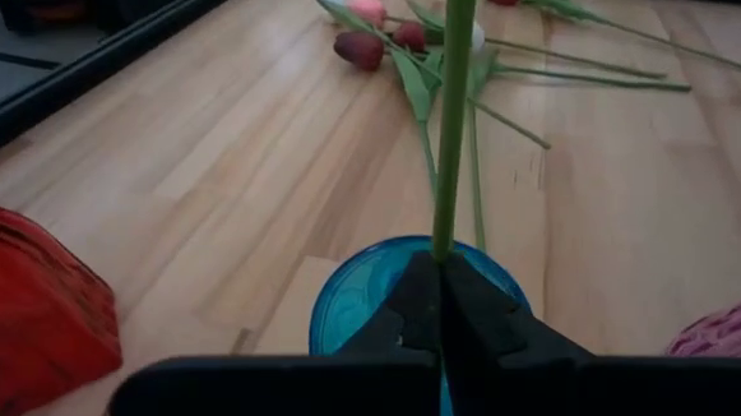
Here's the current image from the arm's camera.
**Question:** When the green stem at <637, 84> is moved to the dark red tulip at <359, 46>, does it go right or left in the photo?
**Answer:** left

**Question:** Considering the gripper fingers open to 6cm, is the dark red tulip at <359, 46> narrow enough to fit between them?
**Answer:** yes

